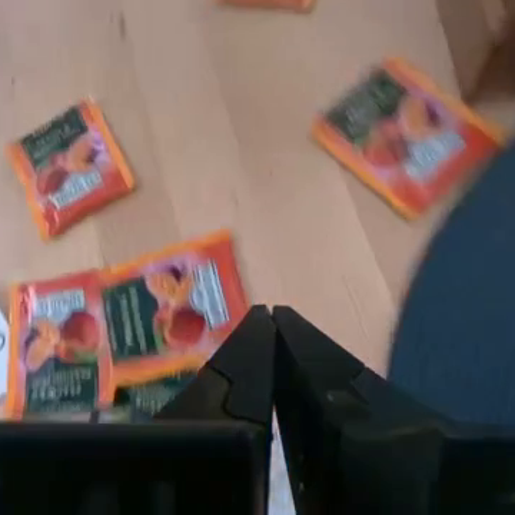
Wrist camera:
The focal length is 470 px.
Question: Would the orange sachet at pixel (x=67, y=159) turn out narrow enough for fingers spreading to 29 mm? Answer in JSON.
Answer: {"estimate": false}

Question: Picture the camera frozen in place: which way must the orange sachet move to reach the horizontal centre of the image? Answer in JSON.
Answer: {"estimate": "right"}

